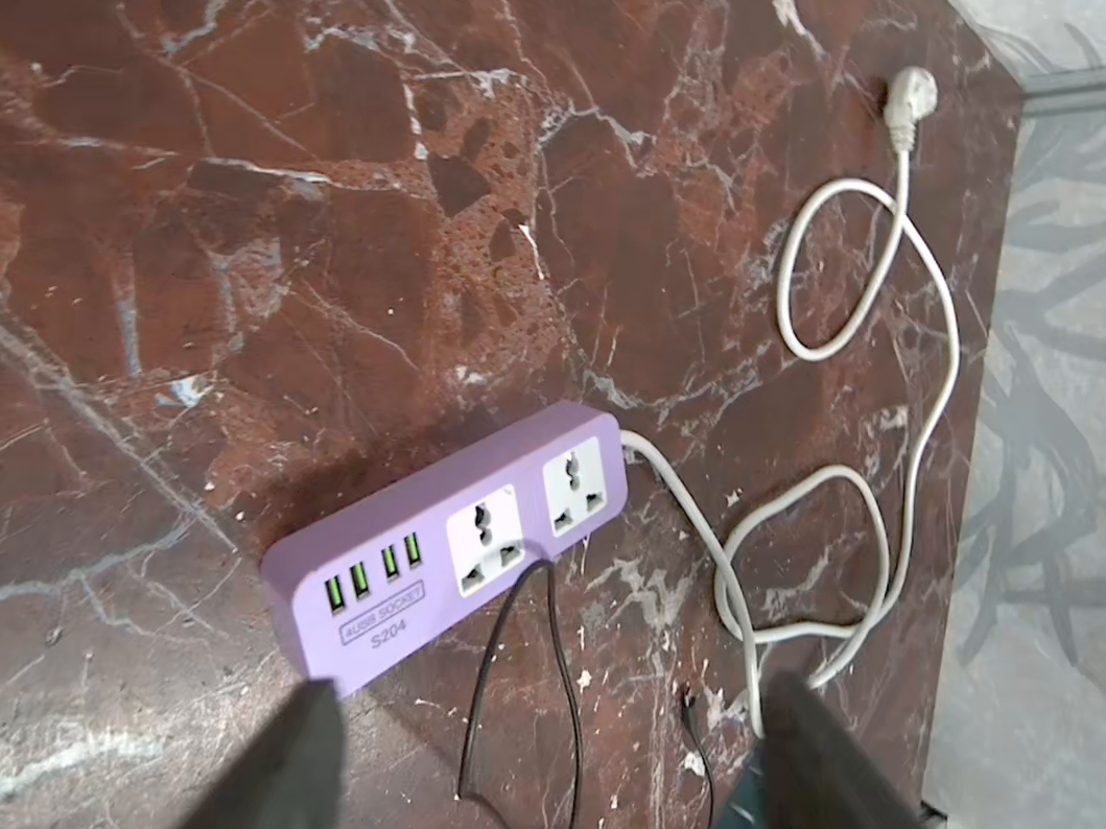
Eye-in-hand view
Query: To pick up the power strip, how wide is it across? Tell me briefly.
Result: About 2 inches, judging by the image.
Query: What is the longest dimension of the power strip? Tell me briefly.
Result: 6 inches, roughly.
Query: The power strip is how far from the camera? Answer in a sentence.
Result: Its depth is about 10 inches.
